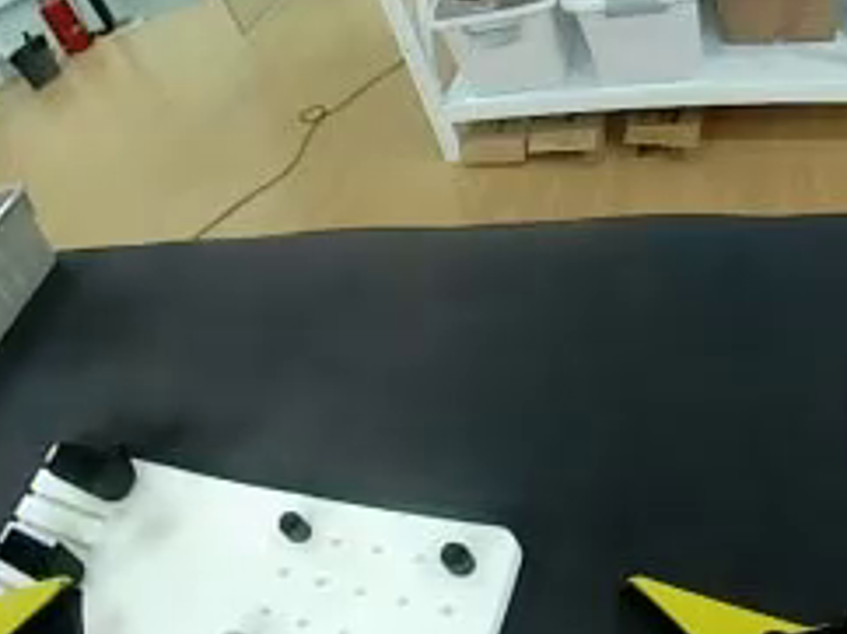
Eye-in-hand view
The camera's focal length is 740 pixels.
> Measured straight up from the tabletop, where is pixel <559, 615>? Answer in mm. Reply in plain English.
Measured up from the tabletop, pixel <559, 615> is at 0mm.
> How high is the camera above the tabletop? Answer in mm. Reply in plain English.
The lens's height over the tabletop is 272mm.
